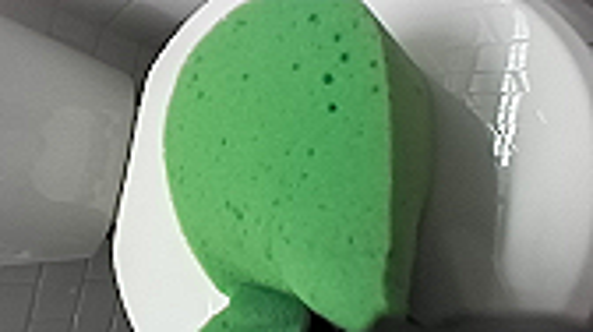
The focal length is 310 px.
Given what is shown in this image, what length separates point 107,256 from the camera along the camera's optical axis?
2.310 feet

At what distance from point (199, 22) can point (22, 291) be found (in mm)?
663

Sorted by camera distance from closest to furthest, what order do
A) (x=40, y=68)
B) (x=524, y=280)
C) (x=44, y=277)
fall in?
(x=524, y=280), (x=40, y=68), (x=44, y=277)

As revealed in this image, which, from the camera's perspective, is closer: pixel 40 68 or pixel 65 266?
pixel 40 68

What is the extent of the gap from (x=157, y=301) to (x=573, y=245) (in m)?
0.295

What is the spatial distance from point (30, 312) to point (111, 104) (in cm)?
48.7

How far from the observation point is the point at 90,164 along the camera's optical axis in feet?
1.540

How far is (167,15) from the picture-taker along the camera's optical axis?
485 millimetres

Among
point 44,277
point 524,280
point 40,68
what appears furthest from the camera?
point 44,277

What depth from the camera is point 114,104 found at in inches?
19.50

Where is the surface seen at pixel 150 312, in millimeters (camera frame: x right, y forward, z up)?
(-129, 286, -134)

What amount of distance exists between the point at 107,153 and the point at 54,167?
0.233ft

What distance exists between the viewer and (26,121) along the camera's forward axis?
41.8cm

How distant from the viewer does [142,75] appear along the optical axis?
654 mm

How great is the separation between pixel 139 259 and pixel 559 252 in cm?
34.0

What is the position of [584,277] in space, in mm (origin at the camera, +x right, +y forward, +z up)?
(90, 93, -33)

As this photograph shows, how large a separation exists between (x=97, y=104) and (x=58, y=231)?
20.2 centimetres

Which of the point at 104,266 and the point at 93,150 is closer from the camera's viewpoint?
the point at 93,150

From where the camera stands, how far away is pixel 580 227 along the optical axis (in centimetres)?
9.5

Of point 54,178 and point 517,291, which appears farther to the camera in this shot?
point 54,178

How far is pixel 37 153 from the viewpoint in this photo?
0.427 m

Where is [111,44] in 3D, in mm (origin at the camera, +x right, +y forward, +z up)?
(-352, 610, 248)

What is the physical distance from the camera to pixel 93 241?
505 millimetres
